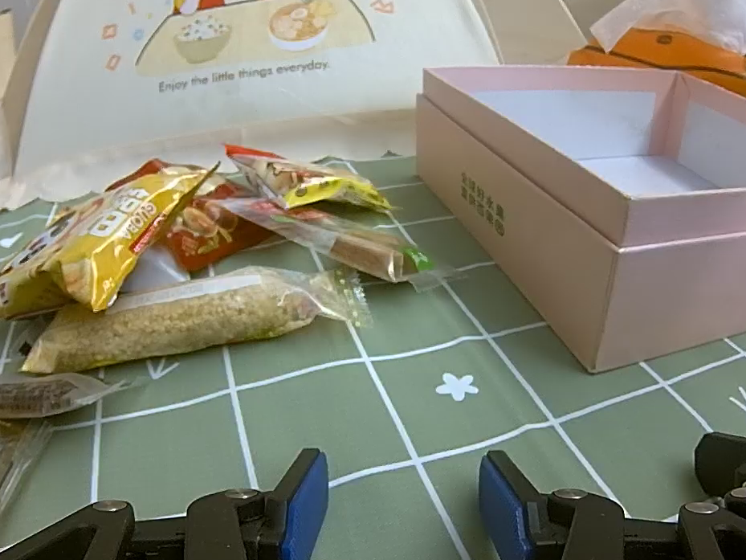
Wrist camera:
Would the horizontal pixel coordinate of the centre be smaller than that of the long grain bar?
No
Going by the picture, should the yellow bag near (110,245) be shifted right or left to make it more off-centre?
Left
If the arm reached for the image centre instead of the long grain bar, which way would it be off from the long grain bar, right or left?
Right
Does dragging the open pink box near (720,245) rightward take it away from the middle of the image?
Yes
